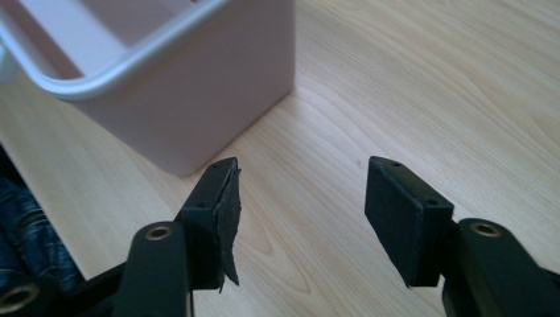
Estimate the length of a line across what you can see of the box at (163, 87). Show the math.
Real span ≈ 17.3 cm
Edges: (41, 87), (289, 87)
Span in the image = 289 − 41 = 248 px
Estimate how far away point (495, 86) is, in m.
0.256
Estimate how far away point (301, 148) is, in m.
0.248
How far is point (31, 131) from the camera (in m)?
0.279
